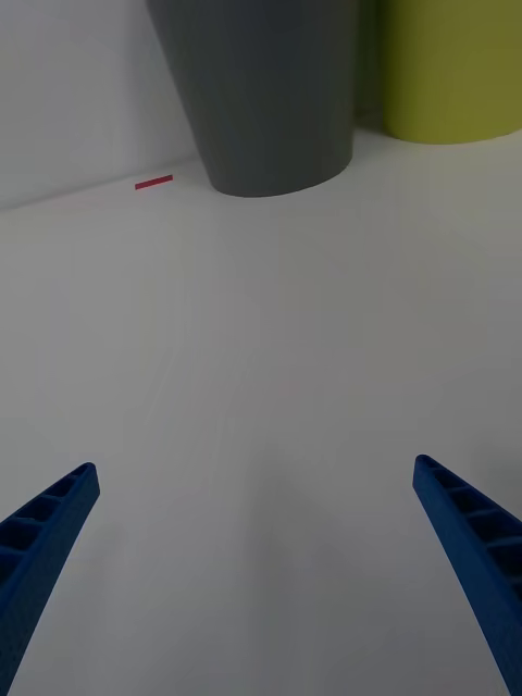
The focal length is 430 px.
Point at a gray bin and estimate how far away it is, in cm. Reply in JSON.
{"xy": [266, 98], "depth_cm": 35.1}
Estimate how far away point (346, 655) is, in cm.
14.1
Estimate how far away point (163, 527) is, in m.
0.186
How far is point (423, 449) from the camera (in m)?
0.189
